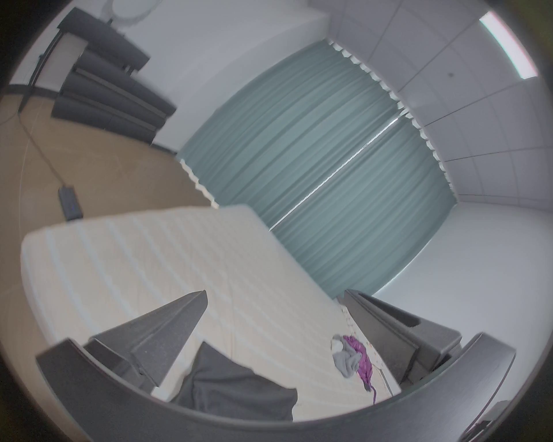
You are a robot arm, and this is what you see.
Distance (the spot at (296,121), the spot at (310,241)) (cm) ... 145.4
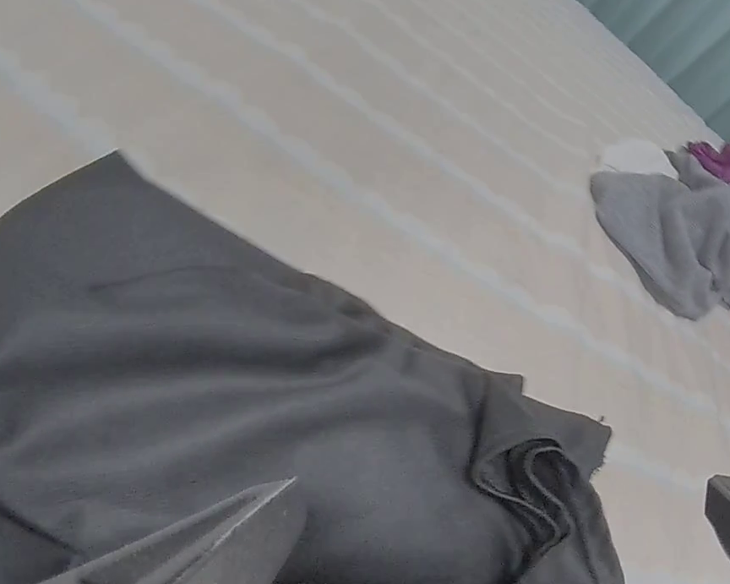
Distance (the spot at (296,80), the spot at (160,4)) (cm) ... 11.8
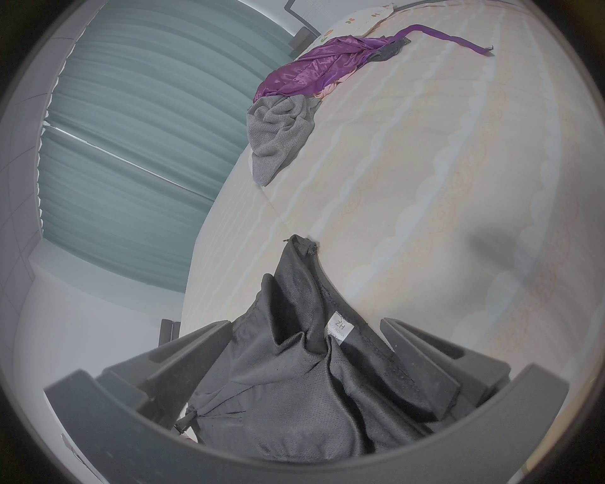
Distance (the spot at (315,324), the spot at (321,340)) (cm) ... 1.3
